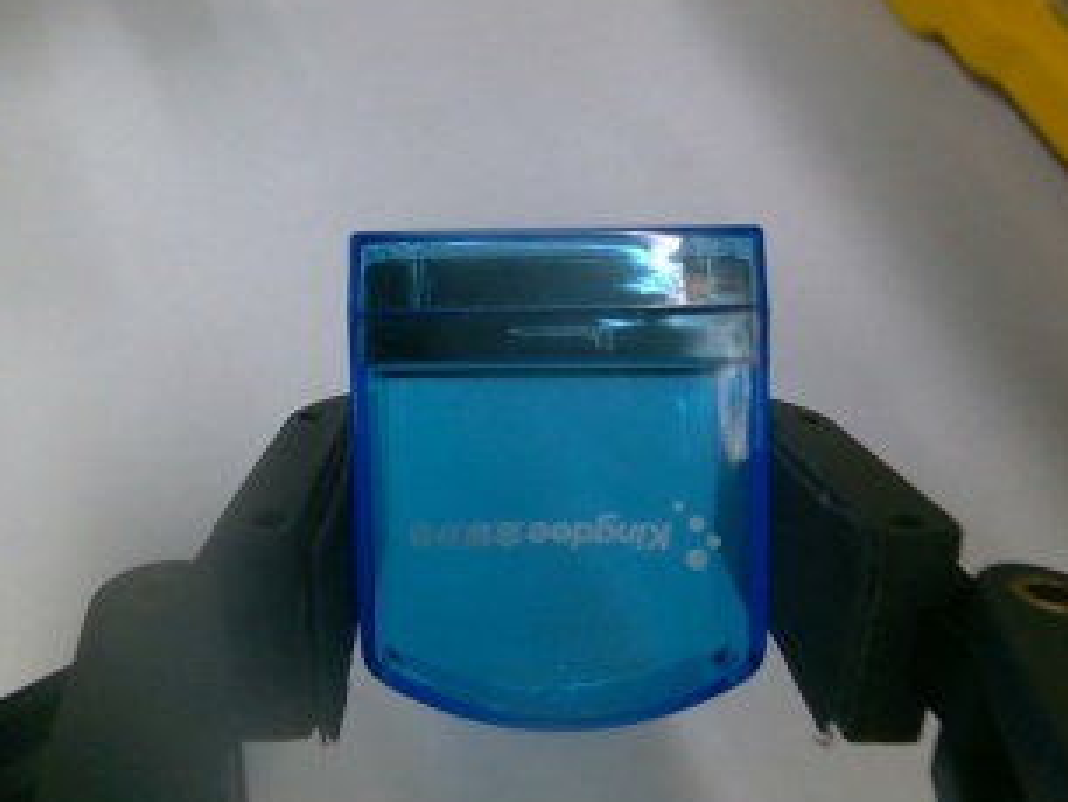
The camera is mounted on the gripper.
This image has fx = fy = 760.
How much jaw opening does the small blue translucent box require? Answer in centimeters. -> 4.1
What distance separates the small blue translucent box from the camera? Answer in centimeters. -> 7.4
